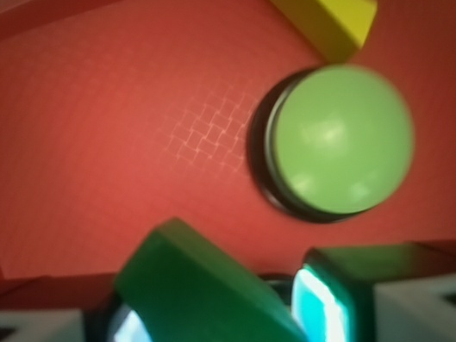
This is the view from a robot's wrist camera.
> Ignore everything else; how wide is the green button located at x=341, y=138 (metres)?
0.069 metres.
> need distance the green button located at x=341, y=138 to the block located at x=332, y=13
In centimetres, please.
5.9 centimetres.
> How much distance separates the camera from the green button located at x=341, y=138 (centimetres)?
12.6 centimetres.
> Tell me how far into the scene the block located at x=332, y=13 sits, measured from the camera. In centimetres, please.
12.8 centimetres.
